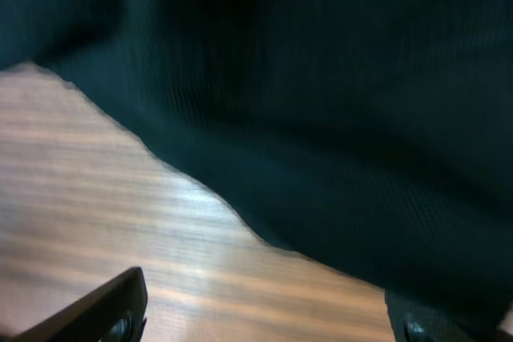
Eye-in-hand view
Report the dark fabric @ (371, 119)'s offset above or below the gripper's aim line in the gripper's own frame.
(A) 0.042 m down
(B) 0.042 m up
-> (B)
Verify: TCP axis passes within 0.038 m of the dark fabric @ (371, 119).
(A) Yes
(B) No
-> (B)
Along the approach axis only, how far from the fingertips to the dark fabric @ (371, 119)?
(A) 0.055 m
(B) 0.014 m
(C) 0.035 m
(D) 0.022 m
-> (C)
